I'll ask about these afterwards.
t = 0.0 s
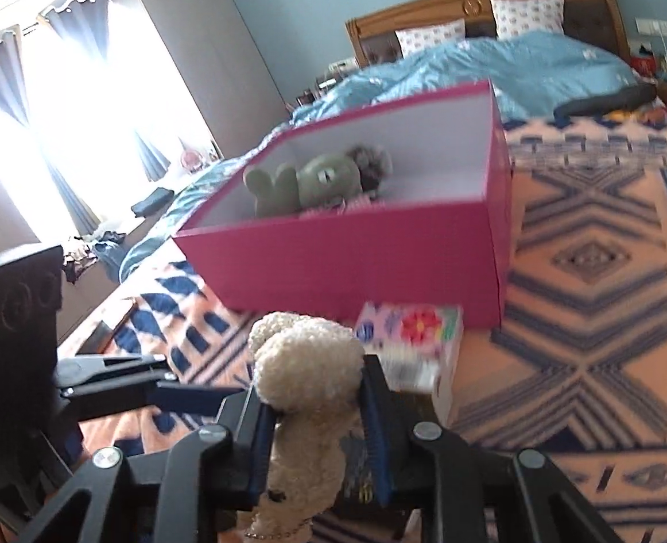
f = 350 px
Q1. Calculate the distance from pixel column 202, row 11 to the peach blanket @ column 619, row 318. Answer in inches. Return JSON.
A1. {"result_in": 122.6}

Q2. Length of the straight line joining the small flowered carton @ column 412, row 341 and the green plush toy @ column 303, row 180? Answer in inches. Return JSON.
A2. {"result_in": 8.1}

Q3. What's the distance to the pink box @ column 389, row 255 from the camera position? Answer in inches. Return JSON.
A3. {"result_in": 8.6}

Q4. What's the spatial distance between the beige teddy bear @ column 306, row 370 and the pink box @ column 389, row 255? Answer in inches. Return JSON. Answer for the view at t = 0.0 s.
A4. {"result_in": 5.4}

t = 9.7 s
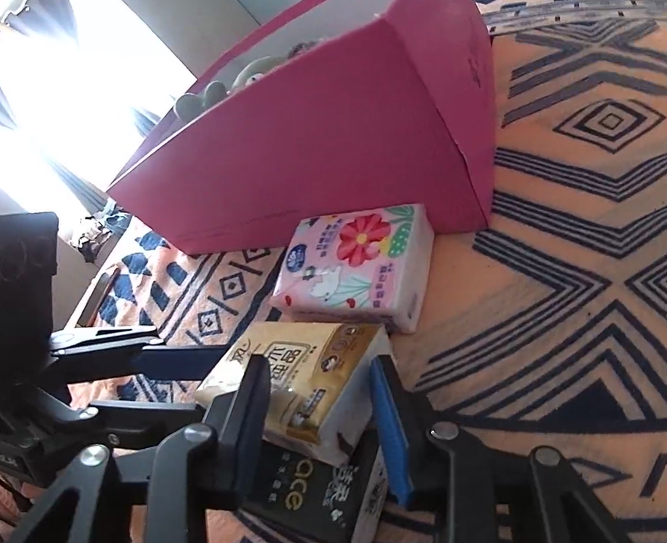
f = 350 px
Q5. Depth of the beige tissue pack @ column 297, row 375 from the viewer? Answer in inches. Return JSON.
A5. {"result_in": 4.8}

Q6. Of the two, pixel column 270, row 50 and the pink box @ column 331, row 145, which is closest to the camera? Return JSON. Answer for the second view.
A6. {"result": "pink box @ column 331, row 145"}

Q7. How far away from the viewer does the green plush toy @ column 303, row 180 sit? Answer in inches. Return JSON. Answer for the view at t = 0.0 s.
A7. {"result_in": 13.8}

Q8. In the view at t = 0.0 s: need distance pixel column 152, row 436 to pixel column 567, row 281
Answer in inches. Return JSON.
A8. {"result_in": 14.7}

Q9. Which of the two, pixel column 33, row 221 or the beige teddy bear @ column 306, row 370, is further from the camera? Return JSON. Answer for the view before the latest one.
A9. {"result": "pixel column 33, row 221"}

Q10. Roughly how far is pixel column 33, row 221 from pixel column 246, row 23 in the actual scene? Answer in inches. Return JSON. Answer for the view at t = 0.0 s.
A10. {"result_in": 91.5}

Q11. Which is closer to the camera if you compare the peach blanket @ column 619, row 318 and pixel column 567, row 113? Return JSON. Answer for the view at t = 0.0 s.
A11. {"result": "peach blanket @ column 619, row 318"}

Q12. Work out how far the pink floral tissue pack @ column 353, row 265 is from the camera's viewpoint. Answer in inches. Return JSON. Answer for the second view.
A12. {"result_in": 6.1}

